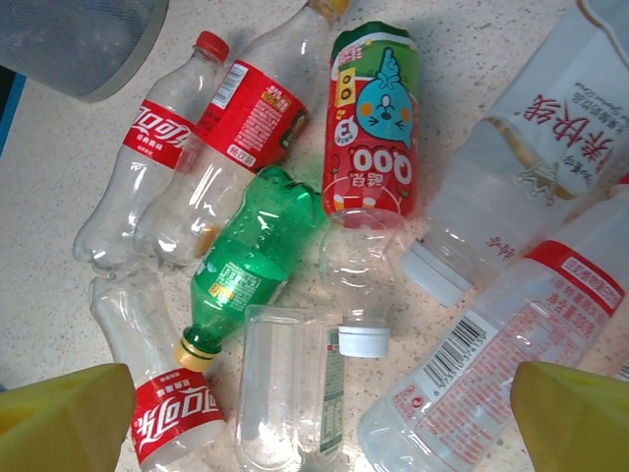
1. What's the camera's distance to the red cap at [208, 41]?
13.7 inches
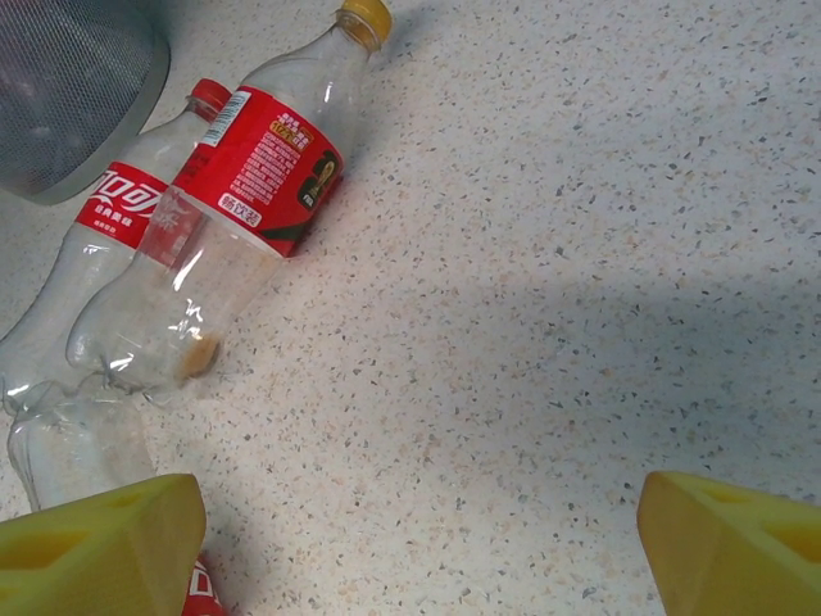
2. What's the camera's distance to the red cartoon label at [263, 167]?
9.8 inches
